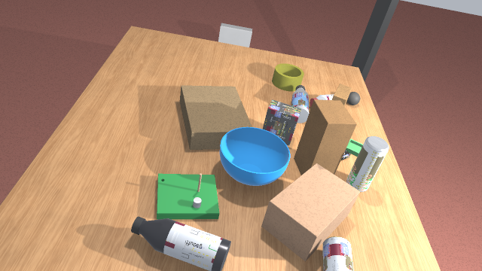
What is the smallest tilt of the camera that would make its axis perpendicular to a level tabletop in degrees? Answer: 53
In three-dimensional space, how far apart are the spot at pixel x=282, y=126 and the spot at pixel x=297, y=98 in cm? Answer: 17.1
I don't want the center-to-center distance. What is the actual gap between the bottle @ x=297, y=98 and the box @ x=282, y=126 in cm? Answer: 6.6
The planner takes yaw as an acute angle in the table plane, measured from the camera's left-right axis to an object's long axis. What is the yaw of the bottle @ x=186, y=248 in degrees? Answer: 17
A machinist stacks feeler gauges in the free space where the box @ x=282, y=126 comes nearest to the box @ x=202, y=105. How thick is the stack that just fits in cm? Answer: 4.1
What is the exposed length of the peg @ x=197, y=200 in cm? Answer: 1.5
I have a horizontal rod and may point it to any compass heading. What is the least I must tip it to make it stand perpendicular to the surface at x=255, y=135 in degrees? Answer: 9
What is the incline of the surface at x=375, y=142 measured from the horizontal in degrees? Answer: 1
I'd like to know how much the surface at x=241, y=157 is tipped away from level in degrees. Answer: 35
